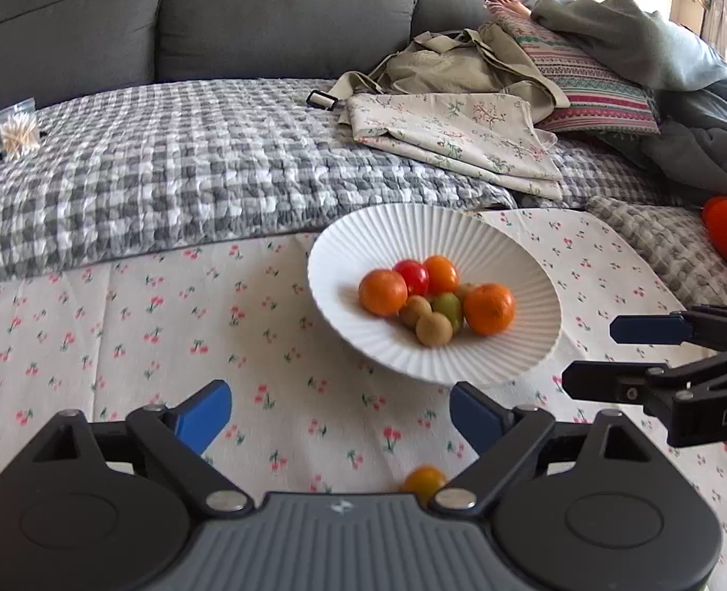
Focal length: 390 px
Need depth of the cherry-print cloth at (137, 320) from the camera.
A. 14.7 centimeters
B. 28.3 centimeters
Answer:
B
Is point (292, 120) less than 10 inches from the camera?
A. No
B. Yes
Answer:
A
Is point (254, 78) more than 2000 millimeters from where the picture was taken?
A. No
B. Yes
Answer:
A
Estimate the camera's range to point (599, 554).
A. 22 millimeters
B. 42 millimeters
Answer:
B
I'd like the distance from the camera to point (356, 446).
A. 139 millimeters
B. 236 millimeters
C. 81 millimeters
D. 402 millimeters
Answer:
B
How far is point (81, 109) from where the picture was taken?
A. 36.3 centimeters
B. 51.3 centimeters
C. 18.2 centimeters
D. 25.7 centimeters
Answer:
B
